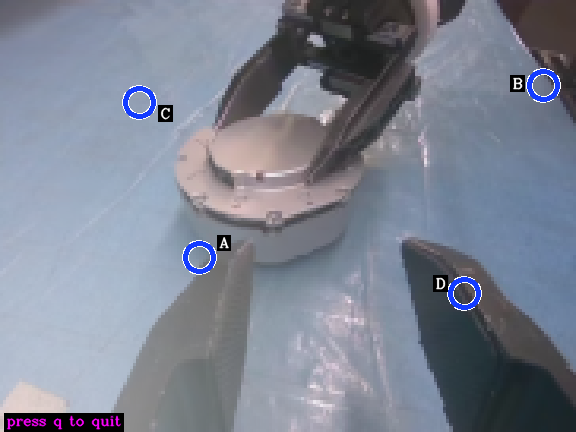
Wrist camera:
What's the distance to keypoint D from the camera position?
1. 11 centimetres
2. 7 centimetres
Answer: 2
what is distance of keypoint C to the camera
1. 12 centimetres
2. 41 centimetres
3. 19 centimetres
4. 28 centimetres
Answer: 4
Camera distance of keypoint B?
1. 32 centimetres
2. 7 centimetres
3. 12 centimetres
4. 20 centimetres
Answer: 1
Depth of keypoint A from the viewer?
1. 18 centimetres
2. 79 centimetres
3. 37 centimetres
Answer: 1
